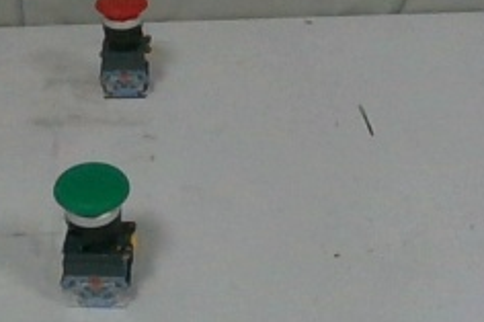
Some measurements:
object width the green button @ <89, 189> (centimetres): 3.6
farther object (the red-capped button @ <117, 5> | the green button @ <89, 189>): red-capped button
